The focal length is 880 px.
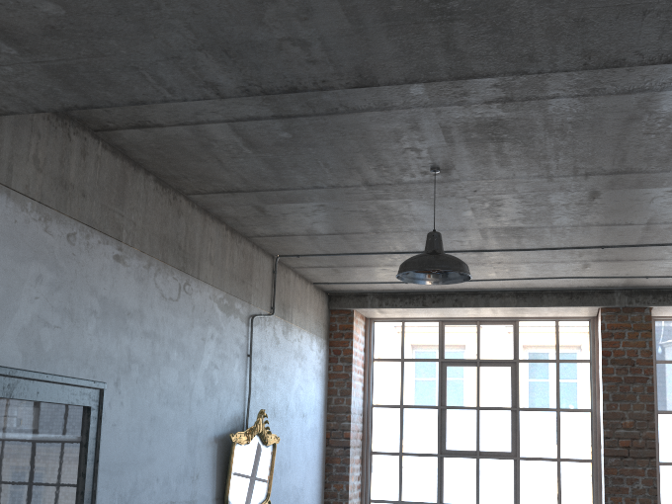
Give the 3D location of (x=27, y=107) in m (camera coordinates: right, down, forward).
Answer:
(-1.34, -0.63, 3.81)

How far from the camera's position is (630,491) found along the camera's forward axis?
378 inches

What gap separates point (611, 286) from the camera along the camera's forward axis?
32.3ft

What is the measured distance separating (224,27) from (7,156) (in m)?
2.07

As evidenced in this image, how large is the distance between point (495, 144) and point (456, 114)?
574 millimetres

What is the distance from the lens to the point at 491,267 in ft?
29.7

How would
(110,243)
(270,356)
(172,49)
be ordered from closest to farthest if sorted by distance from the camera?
(172,49)
(110,243)
(270,356)

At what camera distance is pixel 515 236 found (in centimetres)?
776

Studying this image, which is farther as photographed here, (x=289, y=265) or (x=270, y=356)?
(x=289, y=265)

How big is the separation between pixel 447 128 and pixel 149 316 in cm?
245

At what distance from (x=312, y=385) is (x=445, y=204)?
3939mm

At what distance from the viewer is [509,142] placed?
5.45 meters

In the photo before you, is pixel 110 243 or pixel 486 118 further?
pixel 110 243

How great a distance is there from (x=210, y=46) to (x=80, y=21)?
459 millimetres

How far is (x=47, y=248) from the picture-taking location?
4.92m

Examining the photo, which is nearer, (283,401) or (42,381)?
(42,381)

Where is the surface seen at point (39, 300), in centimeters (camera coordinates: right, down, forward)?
(-165, 27, 482)

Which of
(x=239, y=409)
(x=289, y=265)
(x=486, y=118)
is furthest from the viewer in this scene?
(x=289, y=265)

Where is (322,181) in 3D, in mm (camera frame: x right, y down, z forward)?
(-97, -506, 6331)

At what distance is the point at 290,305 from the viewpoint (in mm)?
9313

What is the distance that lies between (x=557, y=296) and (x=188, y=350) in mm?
5073

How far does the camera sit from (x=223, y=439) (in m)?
7.38

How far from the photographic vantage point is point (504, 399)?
10.9 m
